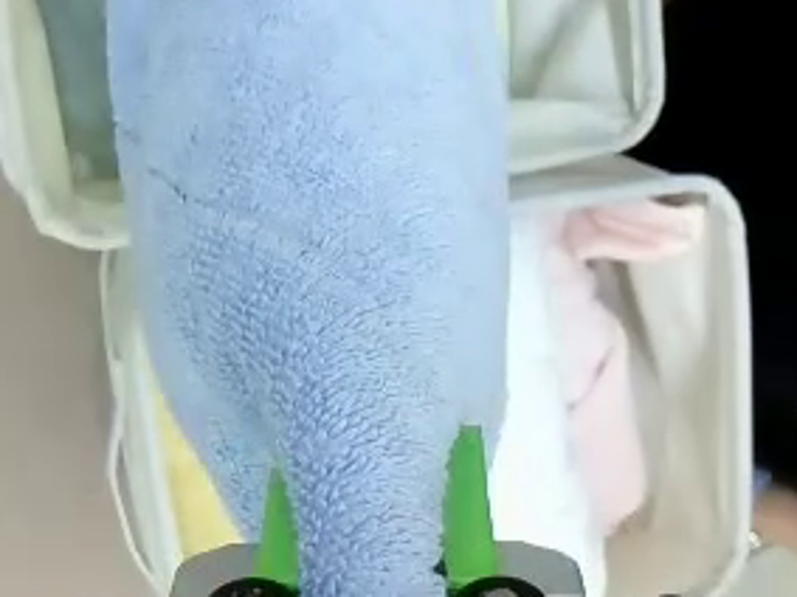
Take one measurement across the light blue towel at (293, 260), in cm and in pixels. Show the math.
True size ≈ 6.1 cm
Edges: (139, 279), (508, 236)
Size in the image = sqrt((508 - 139)^2 + (279 - 236)^2) = 371 px
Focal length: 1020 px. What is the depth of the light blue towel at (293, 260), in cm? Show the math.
Distance from the camera = focal length * true size / size in the image = 1020 * 6.1 / 371 = 16.8 cm
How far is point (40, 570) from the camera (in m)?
0.492
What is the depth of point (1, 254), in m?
0.468
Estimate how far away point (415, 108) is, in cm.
16.0
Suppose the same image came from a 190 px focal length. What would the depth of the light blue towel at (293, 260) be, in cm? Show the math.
Distance from the camera = focal length * true size / size in the image = 190 * 6.1 / 371 = 3.1 cm
